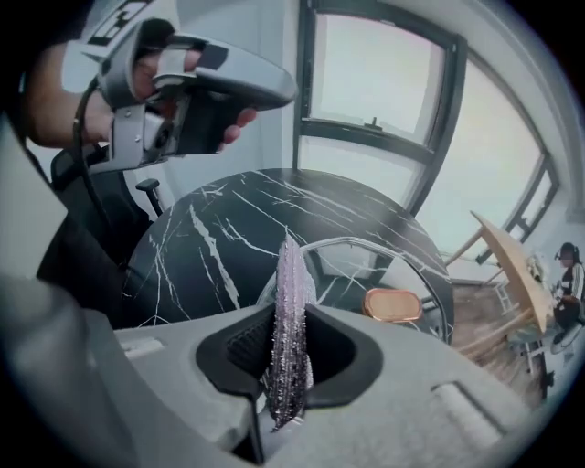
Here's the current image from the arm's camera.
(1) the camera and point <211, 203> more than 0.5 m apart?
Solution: no
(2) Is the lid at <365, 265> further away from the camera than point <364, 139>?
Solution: no
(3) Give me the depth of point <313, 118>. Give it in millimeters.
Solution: ~654 mm
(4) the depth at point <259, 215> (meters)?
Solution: ~0.326 m
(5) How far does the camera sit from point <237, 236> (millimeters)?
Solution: ~272 mm
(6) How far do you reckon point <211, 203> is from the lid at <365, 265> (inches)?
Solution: ~16.6 in
